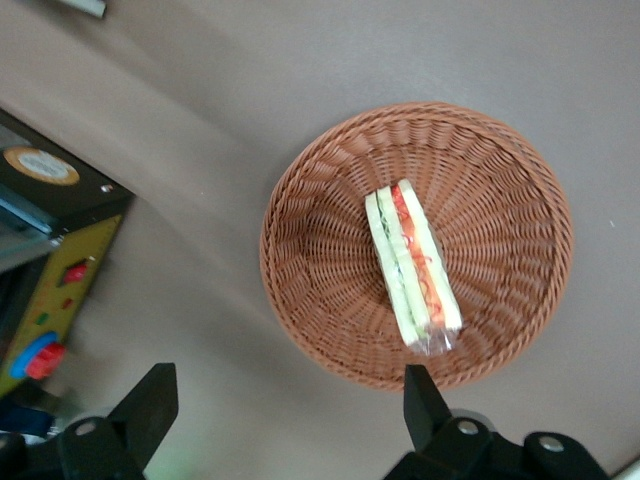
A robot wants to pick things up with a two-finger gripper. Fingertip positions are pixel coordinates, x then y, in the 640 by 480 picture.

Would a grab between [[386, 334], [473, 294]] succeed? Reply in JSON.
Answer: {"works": true}

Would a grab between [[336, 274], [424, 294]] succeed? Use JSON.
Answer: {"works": false, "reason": "finger_hits_object"}

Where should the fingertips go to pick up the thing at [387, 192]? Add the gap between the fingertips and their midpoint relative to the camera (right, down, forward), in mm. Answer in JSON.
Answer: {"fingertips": [[379, 302], [461, 278]], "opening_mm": 71, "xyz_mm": [82, 39, 330]}

